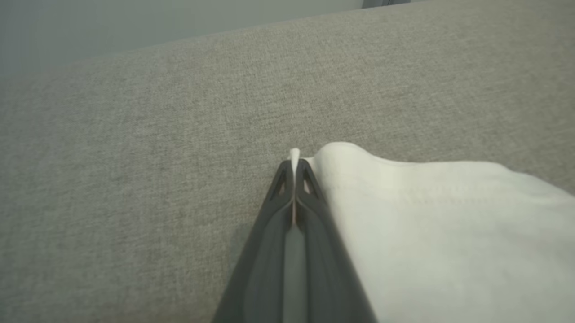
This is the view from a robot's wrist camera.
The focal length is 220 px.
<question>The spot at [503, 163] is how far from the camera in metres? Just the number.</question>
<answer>0.097</answer>
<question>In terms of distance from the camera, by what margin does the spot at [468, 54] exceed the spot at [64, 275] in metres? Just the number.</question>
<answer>0.049</answer>
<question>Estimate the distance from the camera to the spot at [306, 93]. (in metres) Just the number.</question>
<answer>0.116</answer>
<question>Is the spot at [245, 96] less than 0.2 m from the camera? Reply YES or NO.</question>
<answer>YES.</answer>
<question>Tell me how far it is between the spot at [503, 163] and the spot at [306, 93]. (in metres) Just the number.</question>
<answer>0.098</answer>
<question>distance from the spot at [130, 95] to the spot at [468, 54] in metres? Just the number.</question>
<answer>0.200</answer>
